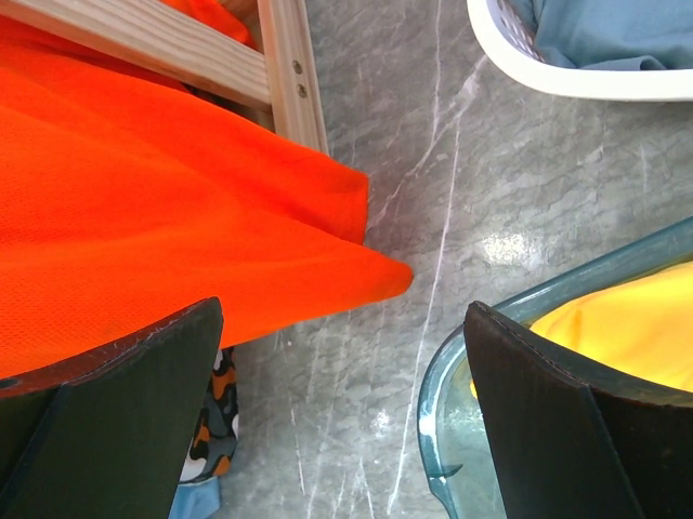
i need the depth for the surface at (x=572, y=371)
I need it in centimetres. Don't use digits.
=> Eight centimetres
Tell me the distance from the viewpoint to the surface at (x=633, y=173). I need it in centimetres. Don't use digits.
=> Twenty-six centimetres
Camera distance of the surface at (x=174, y=397) (centimetres)? Don't use digits.
=> Eleven centimetres
